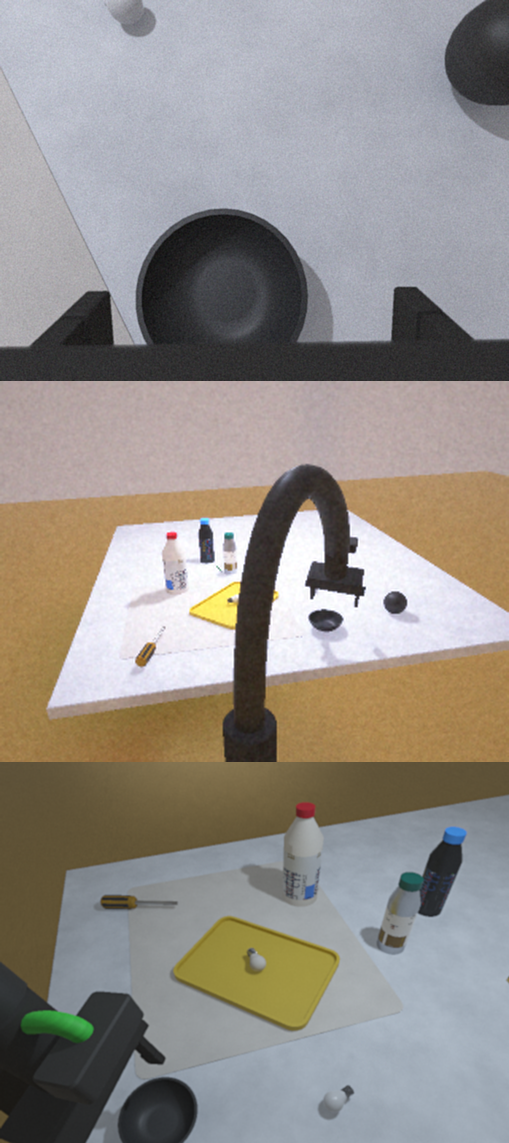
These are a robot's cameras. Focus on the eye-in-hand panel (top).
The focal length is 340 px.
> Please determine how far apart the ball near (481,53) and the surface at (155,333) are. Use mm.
208 mm.
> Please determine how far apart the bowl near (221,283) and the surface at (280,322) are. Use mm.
38 mm.
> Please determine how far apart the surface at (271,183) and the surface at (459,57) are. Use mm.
118 mm.
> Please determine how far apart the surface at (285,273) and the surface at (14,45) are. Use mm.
231 mm.
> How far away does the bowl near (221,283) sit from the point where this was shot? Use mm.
187 mm.
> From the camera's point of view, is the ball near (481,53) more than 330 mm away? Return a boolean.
False
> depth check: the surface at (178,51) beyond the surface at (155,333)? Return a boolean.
True
